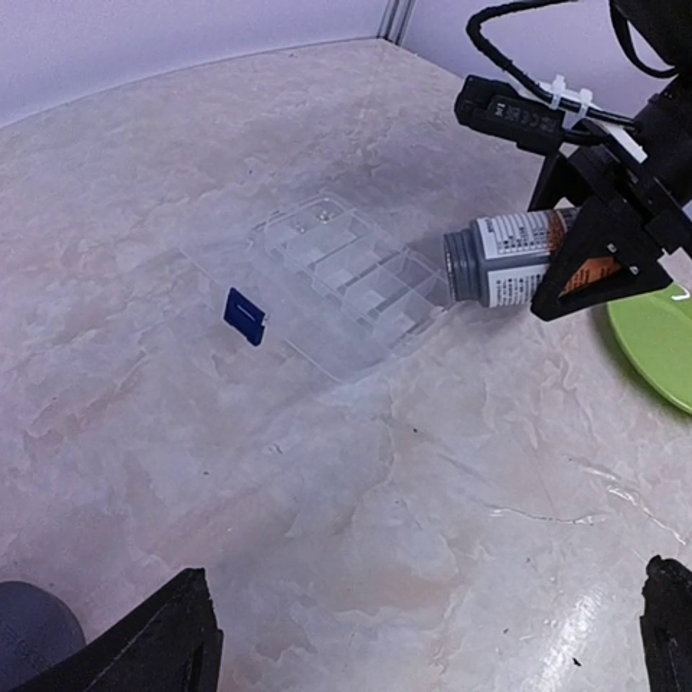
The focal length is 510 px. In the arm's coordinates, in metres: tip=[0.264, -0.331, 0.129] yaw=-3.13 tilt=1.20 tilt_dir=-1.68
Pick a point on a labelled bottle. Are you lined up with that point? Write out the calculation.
Labelled bottle: pixel (496, 258)
Going straight down, the gripper lands at: (341, 659)
Error right in the picture: about 0.058 m
Error up in the picture: about 0.190 m
Picture right, in the arm's axes = (cos(yaw), sin(yaw)) = (cos(-3.13), sin(-3.13)) = (-1.000, -0.012)
Picture up, in the arm's axes = (-sin(yaw), cos(yaw)) = (0.012, -1.000)
Move = error right * picture right + error up * picture up = 0.058 * (-1.000, -0.012) + 0.190 * (0.012, -1.000) = (-0.056, -0.191) m
Goal = tip + move = (0.264, -0.331) + (-0.056, -0.191) = (0.208, -0.522) m
Distance to move = sqrt((-0.056)^2 + (-0.191)^2) = 0.199 m
Lined up (within 0.02 m)? 0.199 >= 0.02, so no
